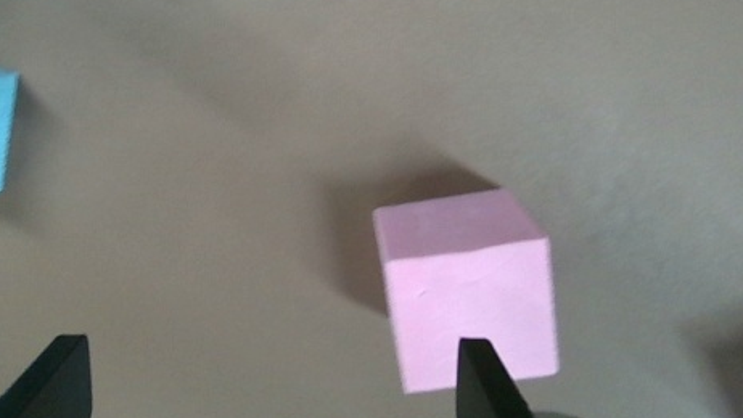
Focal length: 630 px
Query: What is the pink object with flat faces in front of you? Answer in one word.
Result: Block
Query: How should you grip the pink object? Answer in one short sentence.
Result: Line up your fingers with two opposite flat sides and close them gently.
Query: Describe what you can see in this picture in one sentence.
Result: A pink block sits on a plain greyish-brown surface near two dark gripper fingers, with part of a blue object at the left edge.
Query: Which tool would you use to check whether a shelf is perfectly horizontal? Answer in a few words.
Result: A spirit level
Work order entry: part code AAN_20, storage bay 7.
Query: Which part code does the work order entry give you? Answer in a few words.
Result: AAN_20
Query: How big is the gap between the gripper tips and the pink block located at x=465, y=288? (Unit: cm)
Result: 10.5 cm
